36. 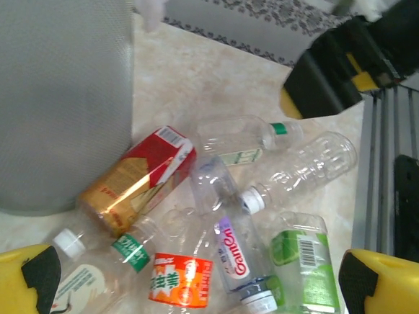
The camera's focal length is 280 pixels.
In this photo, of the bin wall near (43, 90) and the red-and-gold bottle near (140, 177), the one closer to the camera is the bin wall.
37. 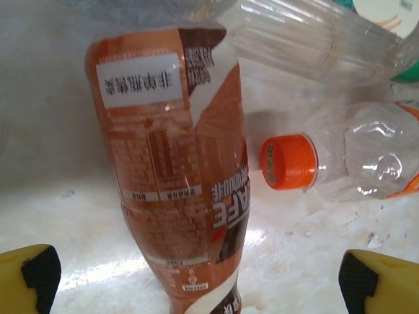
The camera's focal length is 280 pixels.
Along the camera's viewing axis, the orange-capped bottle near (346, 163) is 15.4 centimeters out.
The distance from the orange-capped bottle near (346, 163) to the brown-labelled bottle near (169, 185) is 10.5 centimeters.
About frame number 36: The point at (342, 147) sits 45.7 centimeters from the camera.
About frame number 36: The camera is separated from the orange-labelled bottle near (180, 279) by 24.7 centimeters.
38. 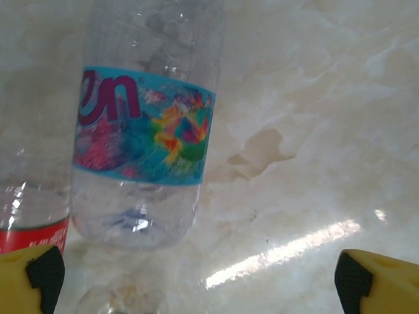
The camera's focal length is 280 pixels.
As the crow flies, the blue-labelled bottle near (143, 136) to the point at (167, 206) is 3.6 centimeters.
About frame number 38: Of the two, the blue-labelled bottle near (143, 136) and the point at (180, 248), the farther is the point at (180, 248).
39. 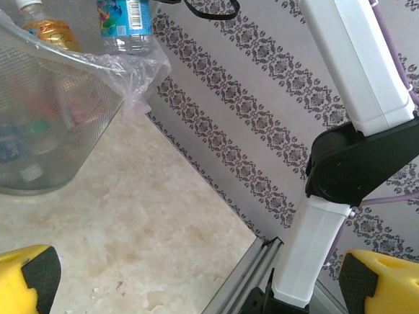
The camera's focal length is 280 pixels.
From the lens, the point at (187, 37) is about 80.4 centimeters away.
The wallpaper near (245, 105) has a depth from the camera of 76.6 centimeters.
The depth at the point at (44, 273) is 8.4 centimeters.
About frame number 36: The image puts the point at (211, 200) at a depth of 32.8 centimeters.
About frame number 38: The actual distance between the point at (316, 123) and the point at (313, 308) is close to 13.8 centimeters.
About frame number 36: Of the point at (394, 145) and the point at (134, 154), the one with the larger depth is the point at (394, 145).
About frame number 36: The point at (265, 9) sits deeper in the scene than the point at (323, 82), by 36.4 centimeters.
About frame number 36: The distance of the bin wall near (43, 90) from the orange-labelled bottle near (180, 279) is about 18.7 centimeters.
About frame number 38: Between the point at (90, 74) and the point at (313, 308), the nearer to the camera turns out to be the point at (90, 74).
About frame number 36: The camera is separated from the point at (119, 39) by 22.6 centimeters.
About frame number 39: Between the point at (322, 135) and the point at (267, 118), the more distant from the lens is the point at (267, 118).
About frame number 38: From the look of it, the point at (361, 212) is 20.3 centimeters from the camera.
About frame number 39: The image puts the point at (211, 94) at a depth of 80.5 centimeters.
